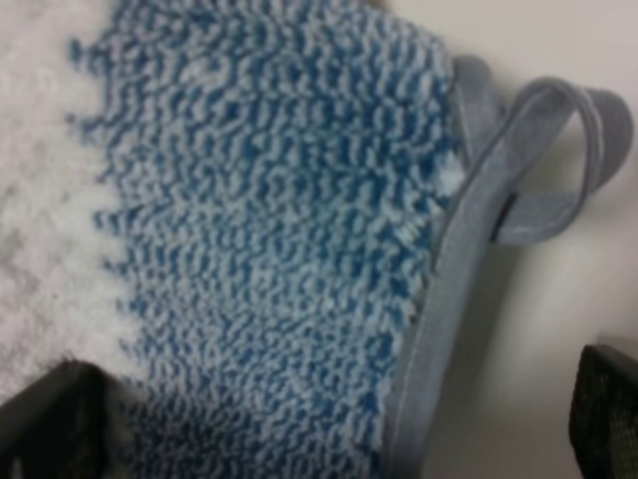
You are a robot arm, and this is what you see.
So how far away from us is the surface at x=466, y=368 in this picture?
around 131 mm
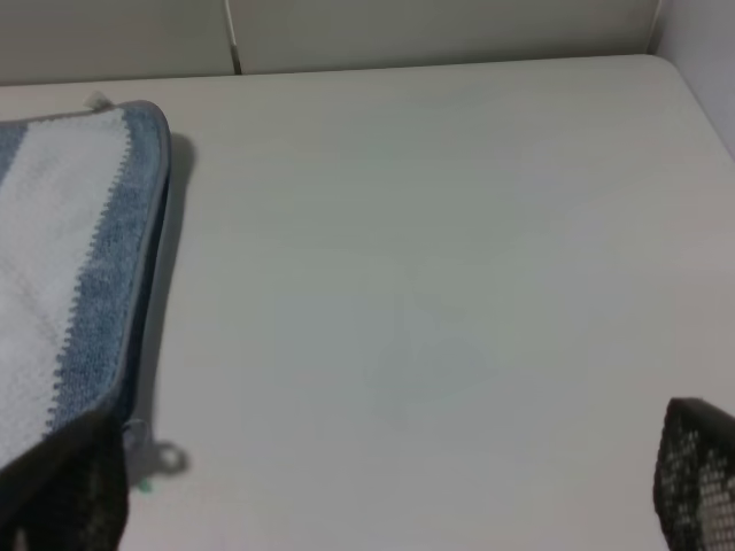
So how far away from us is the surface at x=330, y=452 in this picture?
around 403 mm
